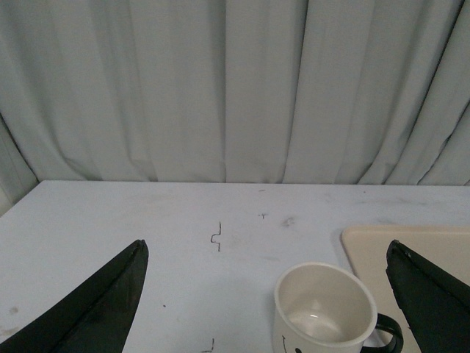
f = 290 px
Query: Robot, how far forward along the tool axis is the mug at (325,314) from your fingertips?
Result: ~145 millimeters
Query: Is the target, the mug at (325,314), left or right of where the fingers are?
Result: right
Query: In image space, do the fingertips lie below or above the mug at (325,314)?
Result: above
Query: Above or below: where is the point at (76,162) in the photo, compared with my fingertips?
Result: above
